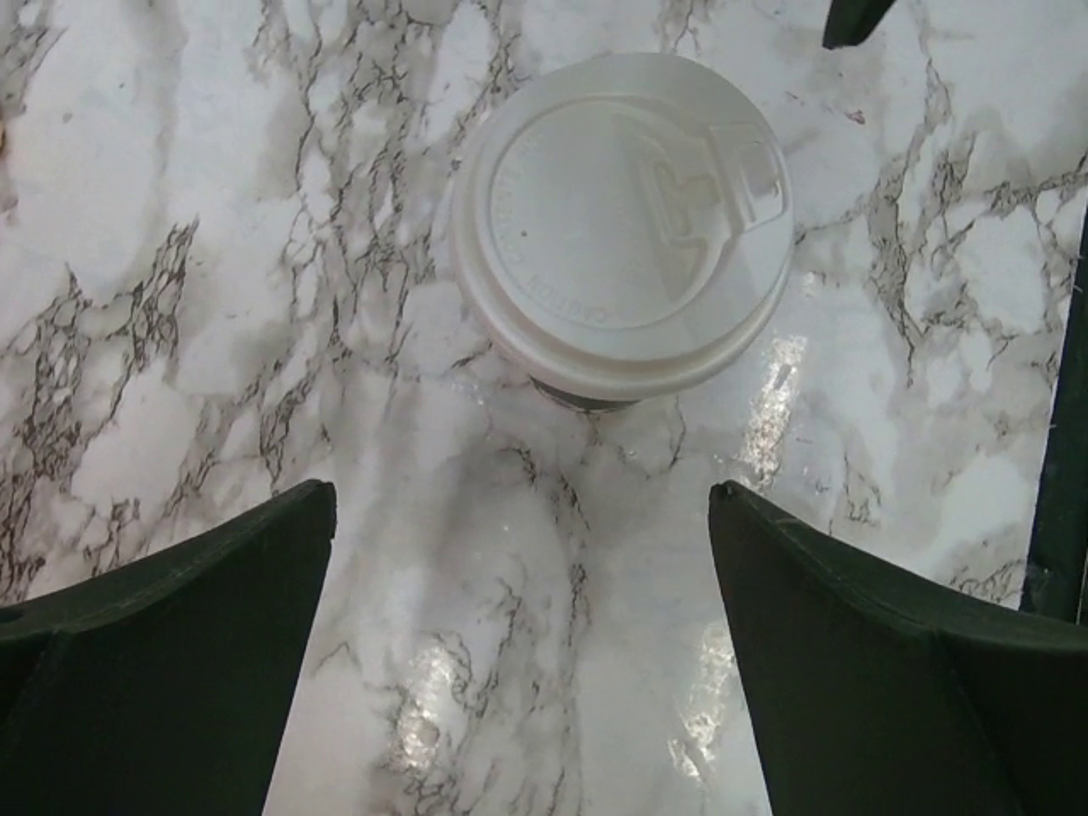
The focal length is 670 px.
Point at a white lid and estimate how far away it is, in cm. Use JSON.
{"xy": [621, 216], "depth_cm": 16.1}
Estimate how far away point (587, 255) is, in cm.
15.9
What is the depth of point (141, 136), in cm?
29.9
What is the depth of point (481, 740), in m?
0.252
